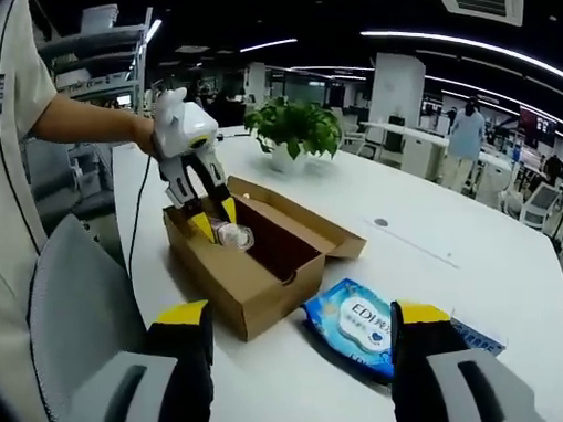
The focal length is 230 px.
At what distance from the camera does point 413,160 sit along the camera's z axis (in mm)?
2819

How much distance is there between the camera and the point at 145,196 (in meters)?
0.683

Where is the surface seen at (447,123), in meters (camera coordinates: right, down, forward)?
(3.672, -1.959, 3.970)

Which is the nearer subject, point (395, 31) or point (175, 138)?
point (175, 138)

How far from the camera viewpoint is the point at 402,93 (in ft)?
14.798

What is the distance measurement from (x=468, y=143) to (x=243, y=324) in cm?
278.6

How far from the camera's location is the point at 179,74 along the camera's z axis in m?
5.211

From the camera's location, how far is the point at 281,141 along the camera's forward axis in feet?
2.675

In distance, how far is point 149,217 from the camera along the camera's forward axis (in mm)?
569

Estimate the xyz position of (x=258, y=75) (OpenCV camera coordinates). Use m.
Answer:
(-0.729, -3.829, 5.815)

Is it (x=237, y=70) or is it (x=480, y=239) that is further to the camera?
(x=237, y=70)

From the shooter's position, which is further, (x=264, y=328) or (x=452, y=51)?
(x=452, y=51)

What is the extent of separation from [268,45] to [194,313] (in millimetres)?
6675

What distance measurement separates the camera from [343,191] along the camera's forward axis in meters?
0.776

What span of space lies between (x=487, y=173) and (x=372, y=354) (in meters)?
2.996

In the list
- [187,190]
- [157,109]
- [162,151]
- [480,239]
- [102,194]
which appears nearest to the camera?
[157,109]

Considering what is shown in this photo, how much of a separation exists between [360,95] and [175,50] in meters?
5.302

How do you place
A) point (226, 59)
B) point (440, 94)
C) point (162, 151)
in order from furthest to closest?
point (226, 59)
point (440, 94)
point (162, 151)

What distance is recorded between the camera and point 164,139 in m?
0.248

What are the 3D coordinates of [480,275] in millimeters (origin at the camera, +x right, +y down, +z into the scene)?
(464, 161, 386)

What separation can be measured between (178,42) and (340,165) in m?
6.300

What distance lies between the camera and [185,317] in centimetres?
9.2

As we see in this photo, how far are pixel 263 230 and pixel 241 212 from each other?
7.7 cm
